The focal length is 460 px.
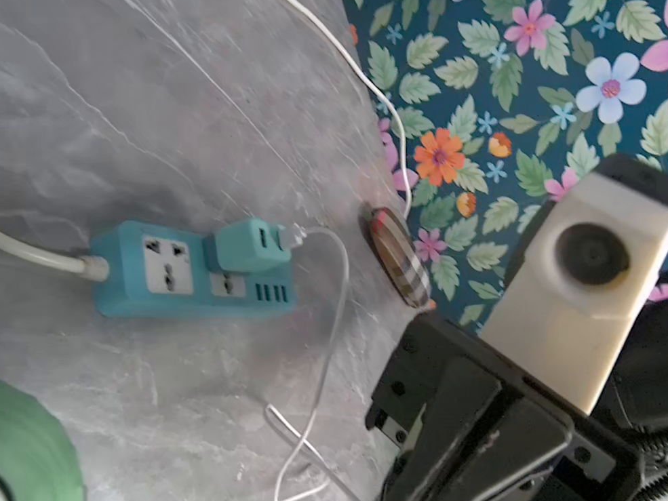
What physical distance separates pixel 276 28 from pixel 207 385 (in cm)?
41.5

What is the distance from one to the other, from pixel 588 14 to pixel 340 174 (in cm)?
43.8

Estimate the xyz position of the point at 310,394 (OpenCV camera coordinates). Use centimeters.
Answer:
(-2.1, 12.9, 42.7)

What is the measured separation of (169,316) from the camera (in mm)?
316

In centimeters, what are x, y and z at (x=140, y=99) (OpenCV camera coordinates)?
(-14.2, -10.3, 36.5)

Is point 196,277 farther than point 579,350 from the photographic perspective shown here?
Yes

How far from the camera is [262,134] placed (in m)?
0.488

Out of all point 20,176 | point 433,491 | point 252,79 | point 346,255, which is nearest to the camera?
point 433,491

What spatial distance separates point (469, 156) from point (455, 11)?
21.3 cm

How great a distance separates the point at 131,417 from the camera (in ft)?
0.917

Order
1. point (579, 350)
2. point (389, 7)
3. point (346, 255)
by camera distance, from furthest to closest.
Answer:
point (389, 7) > point (346, 255) > point (579, 350)

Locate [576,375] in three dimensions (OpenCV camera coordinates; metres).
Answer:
(0.084, 0.041, 0.148)

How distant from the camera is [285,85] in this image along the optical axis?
0.553 meters

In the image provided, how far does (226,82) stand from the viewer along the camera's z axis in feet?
1.510

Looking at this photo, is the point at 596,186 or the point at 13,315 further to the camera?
the point at 13,315

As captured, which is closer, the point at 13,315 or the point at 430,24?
the point at 13,315

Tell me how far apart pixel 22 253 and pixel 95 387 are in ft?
0.256

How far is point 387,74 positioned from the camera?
82.3 centimetres

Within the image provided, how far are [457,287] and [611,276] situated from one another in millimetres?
716

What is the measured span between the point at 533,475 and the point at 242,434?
0.863 feet

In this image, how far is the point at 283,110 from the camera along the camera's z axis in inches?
21.11

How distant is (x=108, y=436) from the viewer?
0.873 ft

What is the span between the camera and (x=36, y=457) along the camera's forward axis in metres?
0.137
